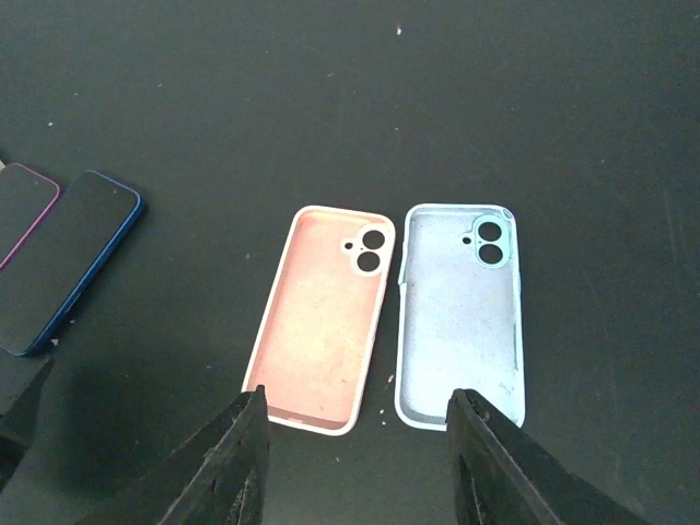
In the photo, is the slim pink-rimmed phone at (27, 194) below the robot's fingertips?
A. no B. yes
A.
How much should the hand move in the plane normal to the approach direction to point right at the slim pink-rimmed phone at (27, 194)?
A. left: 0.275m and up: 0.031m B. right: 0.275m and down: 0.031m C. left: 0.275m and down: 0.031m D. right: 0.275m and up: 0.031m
C.
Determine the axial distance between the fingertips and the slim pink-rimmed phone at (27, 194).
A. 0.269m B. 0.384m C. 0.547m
A.
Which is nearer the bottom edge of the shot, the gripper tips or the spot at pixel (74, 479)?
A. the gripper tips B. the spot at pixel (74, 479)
B.
